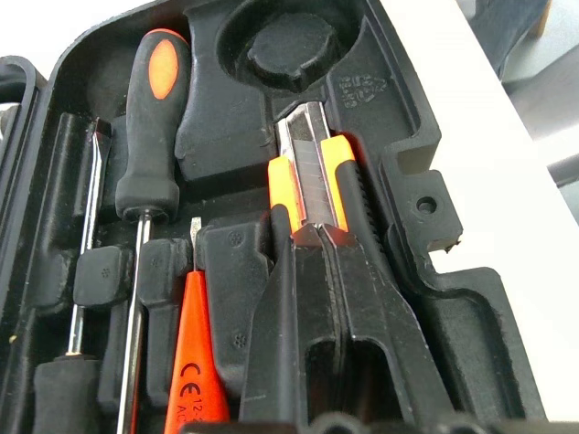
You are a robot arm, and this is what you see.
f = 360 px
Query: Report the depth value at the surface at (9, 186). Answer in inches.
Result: about 5.3 in
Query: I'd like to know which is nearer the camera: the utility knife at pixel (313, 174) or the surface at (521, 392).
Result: the surface at (521, 392)
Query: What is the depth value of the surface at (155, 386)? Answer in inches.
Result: about 3.9 in
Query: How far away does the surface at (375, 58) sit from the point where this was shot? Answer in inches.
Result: about 4.8 in
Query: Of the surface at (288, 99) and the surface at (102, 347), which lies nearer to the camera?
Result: the surface at (102, 347)
